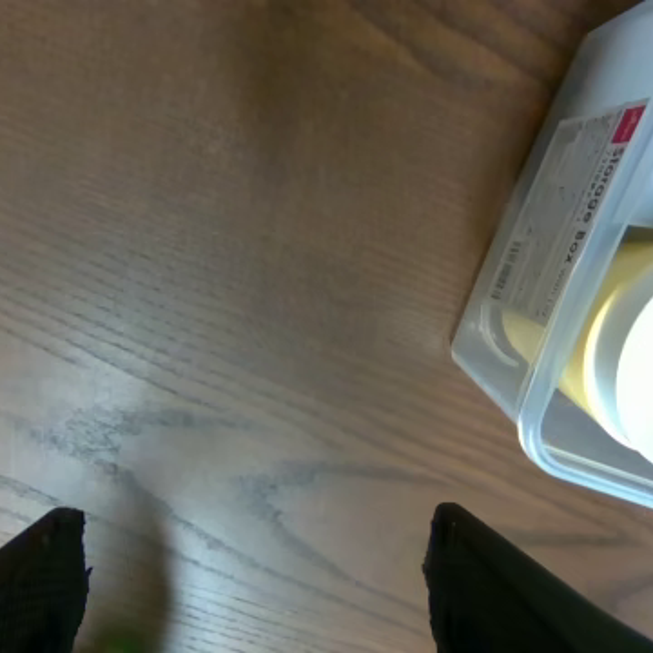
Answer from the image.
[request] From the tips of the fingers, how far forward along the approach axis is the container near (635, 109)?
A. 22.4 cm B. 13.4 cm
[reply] B
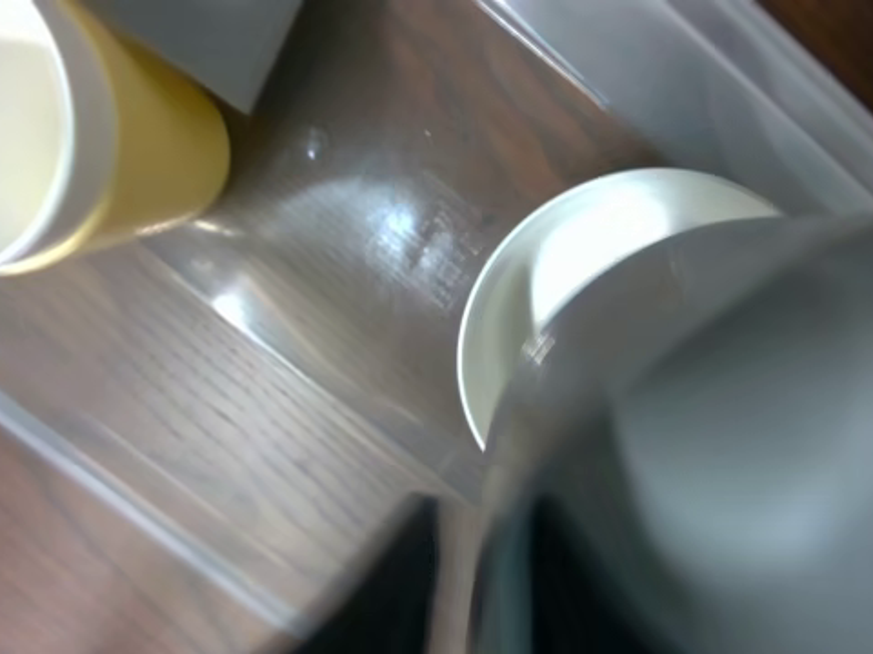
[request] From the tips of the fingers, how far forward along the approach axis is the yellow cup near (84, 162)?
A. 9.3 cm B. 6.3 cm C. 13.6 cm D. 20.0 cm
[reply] B
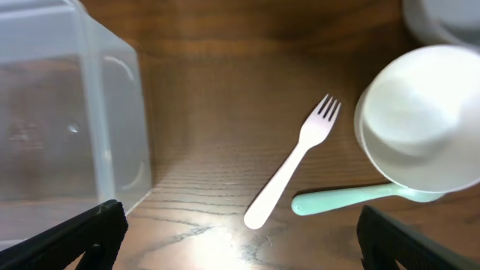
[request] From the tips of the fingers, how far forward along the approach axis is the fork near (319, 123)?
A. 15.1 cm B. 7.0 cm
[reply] A
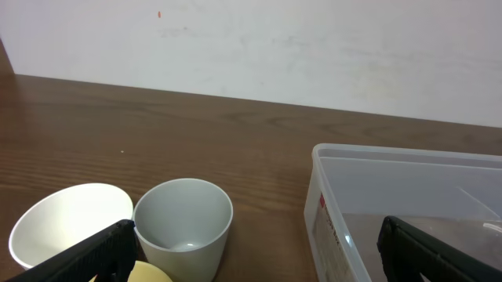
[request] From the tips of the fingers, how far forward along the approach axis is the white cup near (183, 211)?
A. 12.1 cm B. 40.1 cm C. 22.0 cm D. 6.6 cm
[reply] A
